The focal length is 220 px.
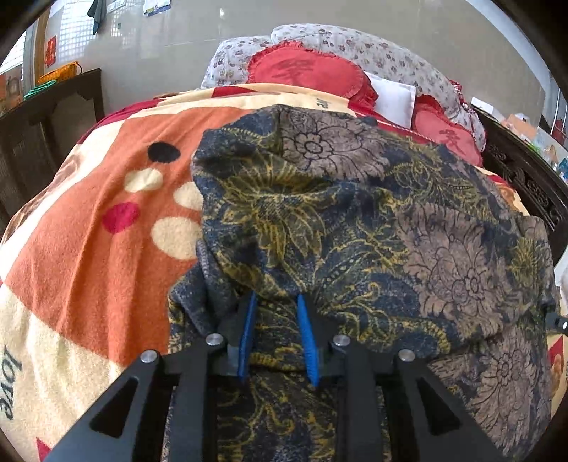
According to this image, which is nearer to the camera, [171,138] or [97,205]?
[97,205]

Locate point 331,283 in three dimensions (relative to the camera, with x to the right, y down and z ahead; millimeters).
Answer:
(33, 24, 122)

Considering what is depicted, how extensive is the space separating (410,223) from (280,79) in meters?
0.589

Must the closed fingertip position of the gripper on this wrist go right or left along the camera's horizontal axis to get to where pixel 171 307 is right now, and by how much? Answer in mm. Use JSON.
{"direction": "left", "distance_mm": 51}

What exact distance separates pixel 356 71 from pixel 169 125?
0.579 m

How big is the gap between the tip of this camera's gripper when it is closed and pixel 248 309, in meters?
0.035

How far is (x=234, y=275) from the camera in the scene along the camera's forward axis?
0.357 ft

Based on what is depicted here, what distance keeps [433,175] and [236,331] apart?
0.228 meters

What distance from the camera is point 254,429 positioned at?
0.069 m

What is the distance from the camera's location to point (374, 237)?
14.0 cm

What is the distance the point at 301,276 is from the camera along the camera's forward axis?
123 mm

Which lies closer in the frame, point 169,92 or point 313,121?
point 313,121

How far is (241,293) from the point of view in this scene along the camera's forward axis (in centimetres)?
11.0

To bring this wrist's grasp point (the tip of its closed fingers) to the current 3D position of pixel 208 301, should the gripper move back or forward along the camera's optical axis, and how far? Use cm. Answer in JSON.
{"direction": "back", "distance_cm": 3.1}

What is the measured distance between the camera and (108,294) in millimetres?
93

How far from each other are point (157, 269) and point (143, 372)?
0.067 metres

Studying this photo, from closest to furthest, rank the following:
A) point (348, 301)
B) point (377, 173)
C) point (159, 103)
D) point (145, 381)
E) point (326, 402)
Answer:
point (145, 381)
point (326, 402)
point (348, 301)
point (377, 173)
point (159, 103)

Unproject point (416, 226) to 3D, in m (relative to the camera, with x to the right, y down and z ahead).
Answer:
(0.115, -0.013, 0.149)

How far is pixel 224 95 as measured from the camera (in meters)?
0.307

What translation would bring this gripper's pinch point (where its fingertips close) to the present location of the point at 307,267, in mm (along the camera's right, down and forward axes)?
(19, -20, -4)

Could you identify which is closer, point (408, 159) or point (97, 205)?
point (97, 205)

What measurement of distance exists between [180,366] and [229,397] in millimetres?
31

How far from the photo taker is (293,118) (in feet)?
0.559

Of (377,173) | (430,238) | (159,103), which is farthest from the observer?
(159,103)

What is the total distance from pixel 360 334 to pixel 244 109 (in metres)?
0.243

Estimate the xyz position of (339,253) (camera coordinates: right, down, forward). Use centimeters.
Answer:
(4.0, 0.7, 13.2)

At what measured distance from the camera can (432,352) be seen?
0.306ft
